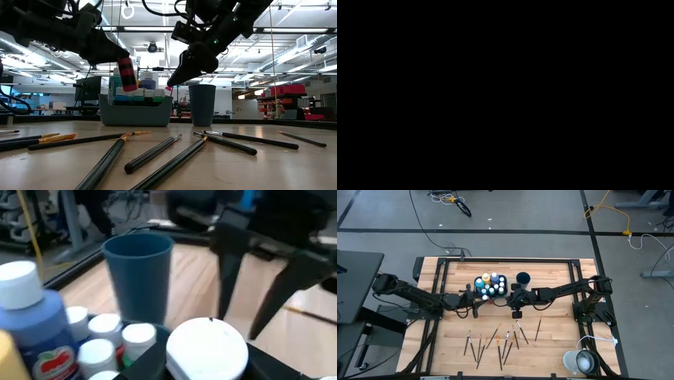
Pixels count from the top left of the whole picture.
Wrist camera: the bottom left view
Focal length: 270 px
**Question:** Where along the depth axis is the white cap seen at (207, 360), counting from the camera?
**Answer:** 88mm

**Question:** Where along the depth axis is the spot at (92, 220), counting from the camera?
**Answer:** 3006mm

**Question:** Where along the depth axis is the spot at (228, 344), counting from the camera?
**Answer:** 94mm

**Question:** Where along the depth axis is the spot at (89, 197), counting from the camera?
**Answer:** 2808mm

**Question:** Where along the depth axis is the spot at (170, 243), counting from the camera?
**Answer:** 339mm

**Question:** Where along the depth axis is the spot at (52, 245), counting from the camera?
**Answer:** 3090mm

